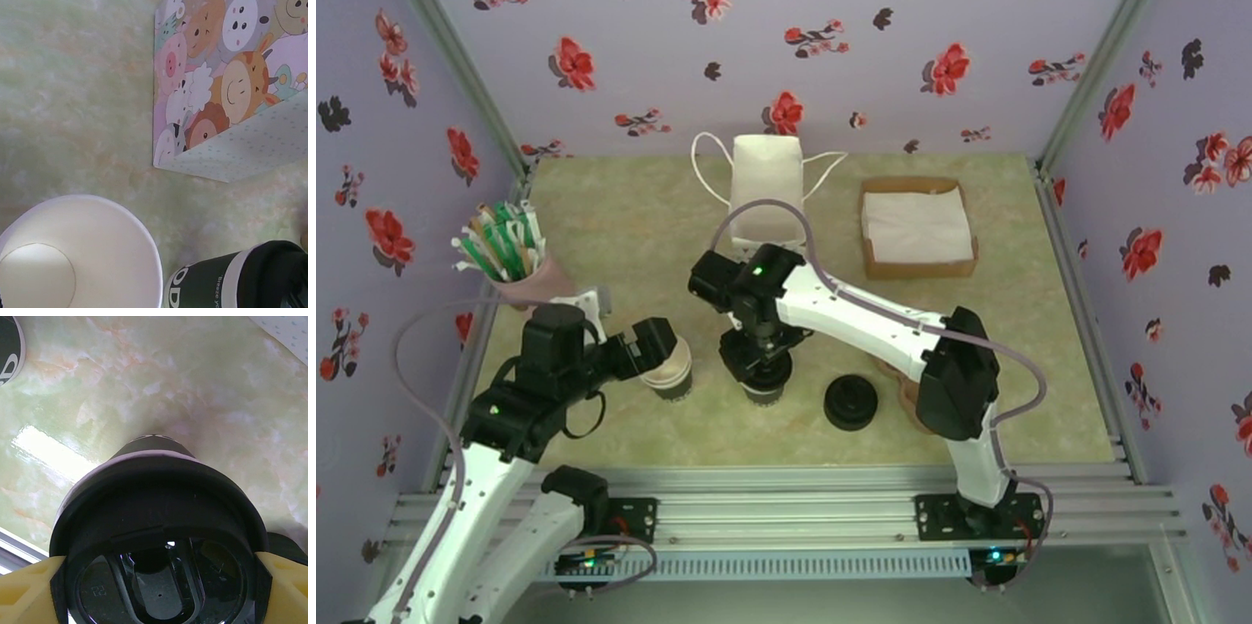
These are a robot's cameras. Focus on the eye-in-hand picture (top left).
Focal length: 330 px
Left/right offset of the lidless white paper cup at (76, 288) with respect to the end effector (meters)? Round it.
0.07 m to the left
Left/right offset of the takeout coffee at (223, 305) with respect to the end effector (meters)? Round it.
0.05 m to the right
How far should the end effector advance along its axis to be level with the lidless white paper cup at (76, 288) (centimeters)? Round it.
11 cm
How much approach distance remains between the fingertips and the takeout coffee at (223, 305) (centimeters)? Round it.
10 cm
